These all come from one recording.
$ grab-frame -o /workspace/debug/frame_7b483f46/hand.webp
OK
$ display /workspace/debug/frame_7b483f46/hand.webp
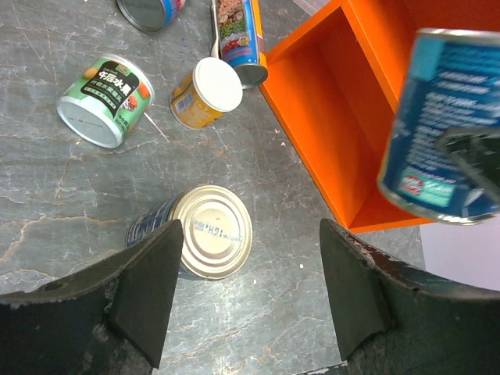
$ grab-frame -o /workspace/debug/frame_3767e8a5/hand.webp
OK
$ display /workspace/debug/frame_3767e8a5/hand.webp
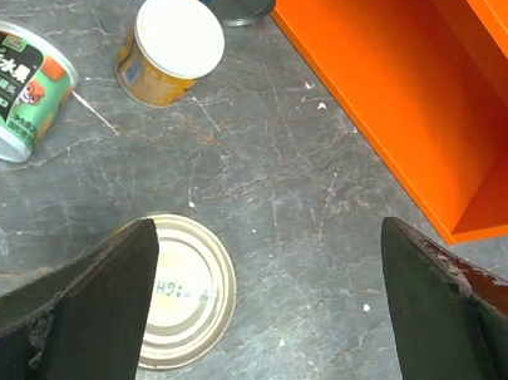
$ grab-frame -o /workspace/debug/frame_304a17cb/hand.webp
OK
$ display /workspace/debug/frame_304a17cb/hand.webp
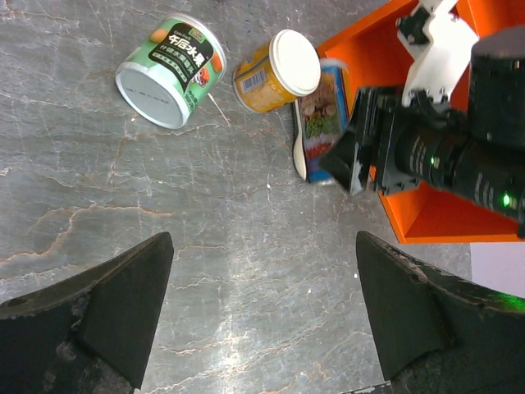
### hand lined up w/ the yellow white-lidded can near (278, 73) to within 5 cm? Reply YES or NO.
YES

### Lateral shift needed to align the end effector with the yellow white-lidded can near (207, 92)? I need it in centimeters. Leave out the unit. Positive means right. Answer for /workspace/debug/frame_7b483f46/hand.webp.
-5

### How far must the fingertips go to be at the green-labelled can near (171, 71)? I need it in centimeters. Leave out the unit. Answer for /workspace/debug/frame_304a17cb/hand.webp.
16

